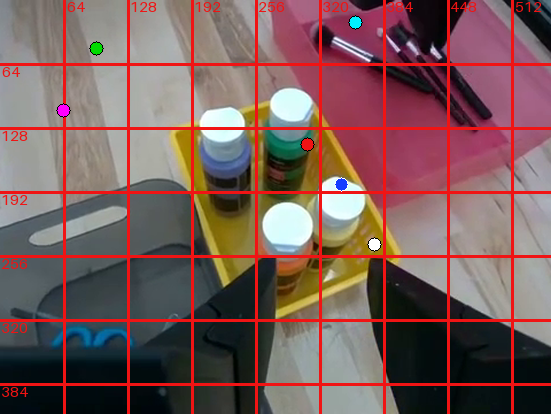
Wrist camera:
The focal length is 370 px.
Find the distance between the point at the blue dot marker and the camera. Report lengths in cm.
21.0 cm
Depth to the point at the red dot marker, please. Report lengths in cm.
25.5 cm
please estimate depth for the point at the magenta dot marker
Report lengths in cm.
34.8 cm
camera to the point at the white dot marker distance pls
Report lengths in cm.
25.9 cm
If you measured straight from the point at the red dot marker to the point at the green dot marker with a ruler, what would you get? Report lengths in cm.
26.8 cm
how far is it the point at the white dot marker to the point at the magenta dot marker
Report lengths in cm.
30.0 cm
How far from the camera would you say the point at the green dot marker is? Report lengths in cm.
38.4 cm
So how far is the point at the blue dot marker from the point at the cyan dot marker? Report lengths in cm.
29.5 cm
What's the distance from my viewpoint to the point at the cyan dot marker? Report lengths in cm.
42.2 cm
